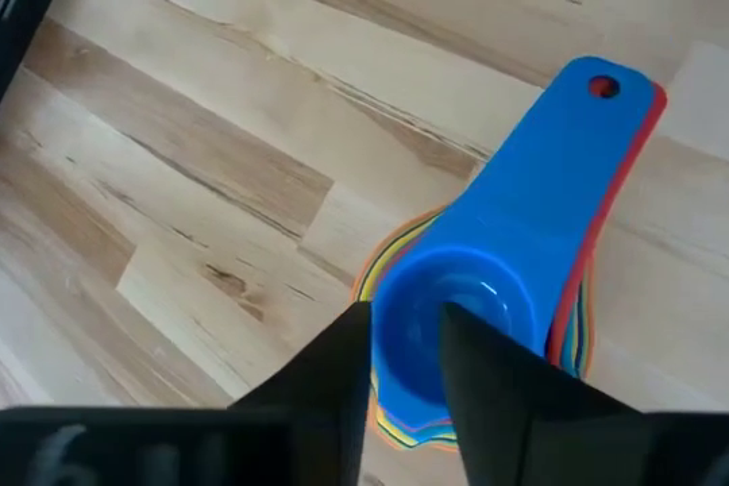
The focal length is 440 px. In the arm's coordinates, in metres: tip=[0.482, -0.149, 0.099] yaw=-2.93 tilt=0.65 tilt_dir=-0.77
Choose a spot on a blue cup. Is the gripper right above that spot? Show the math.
Blue cup: at (470, 289)
Going straight down, the gripper lands at: (479, 322)
Gap right in the image ≈ 0.007 m (as if seen from straight overhead; perspective puts the point's pixel left of the landing spot)
Gap up in the image ≈ 0.011 m
Image right, in the arm's axes = (cos(yaw), sin(yaw)) = (cos(-2.93), sin(-2.93)) = (-0.978, -0.210)
Image up, in the arm's axes = (-sin(yaw), cos(yaw)) = (0.210, -0.978)
Move = gap right × image right + gap up × image up = 0.007 × (-0.978, -0.210) + 0.011 × (0.210, -0.978) = (-0.005, -0.012) m
Goal = tip + move = (0.482, -0.149) + (-0.005, -0.012) = (0.477, -0.161) m
Length of the move = √((-0.005)² + (-0.012)²) = 0.013 m
Lined up (within 0.02 m)? 0.013 < 0.02, so yes
